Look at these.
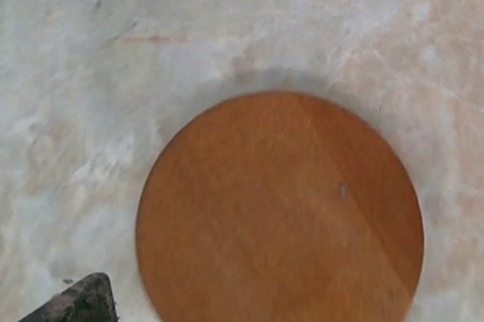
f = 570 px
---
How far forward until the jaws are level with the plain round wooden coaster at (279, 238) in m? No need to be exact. 0.10 m
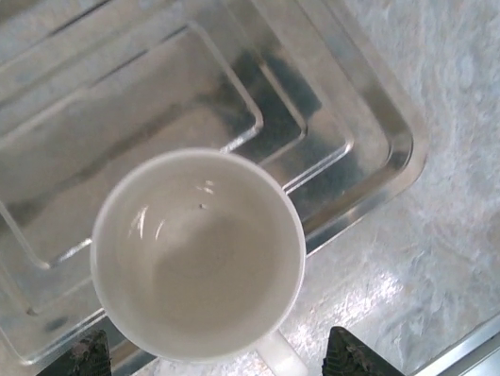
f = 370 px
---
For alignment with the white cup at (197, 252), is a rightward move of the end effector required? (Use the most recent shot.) no
